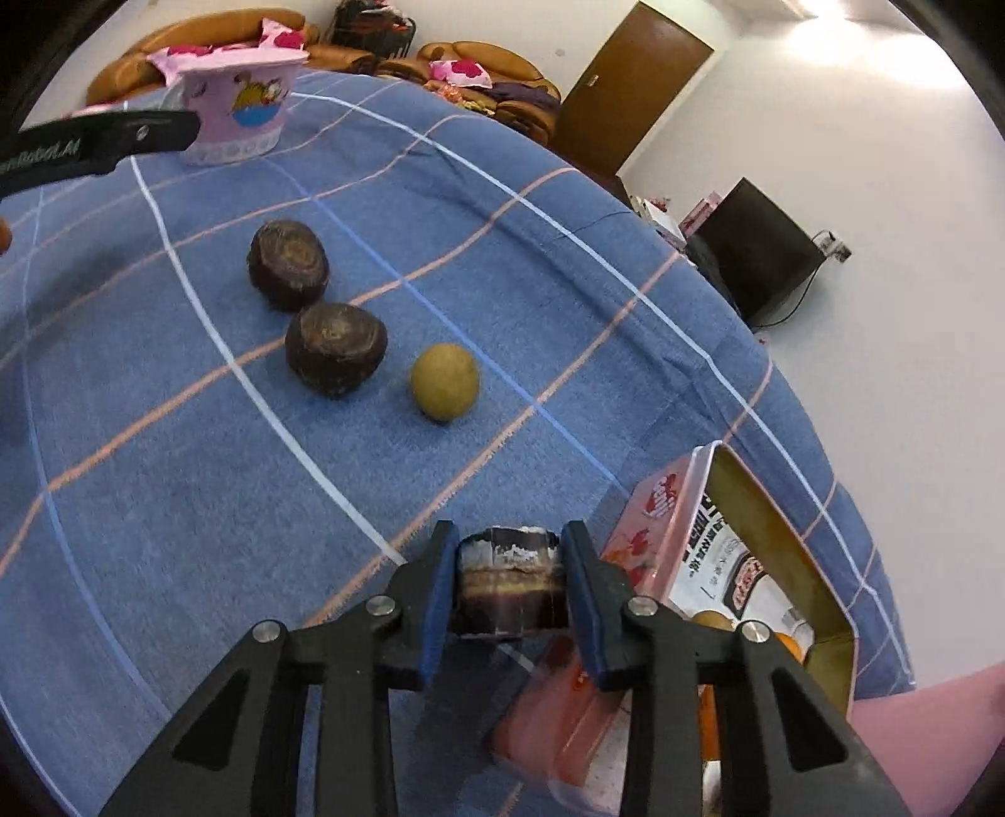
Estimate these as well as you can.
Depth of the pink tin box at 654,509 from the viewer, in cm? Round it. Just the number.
14
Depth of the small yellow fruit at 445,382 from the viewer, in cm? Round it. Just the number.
14
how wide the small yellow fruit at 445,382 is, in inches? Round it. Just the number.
1
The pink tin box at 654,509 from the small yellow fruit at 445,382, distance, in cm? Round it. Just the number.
9
